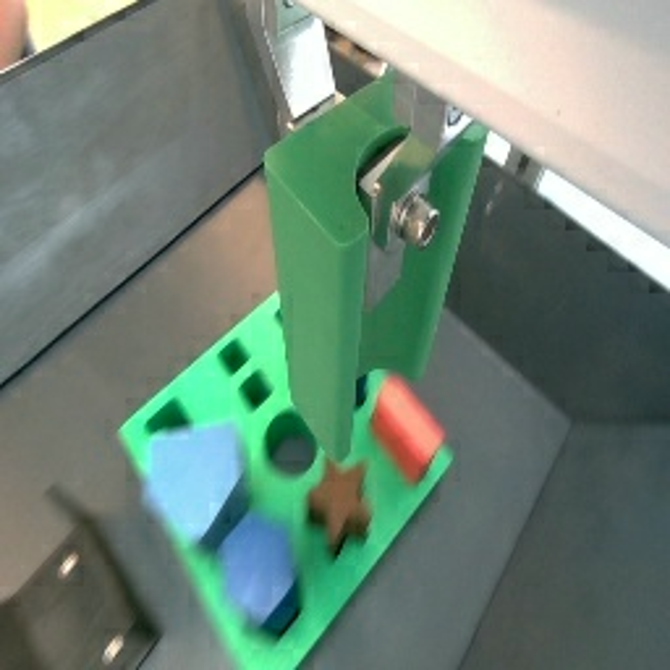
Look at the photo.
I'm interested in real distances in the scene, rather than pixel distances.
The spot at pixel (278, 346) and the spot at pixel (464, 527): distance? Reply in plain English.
Around 23.7 centimetres.
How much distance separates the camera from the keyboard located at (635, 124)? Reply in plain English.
I can't spot any keyboard.
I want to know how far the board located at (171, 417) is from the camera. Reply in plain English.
42.3 centimetres, roughly.
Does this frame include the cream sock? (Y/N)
N
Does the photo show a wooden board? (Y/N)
N
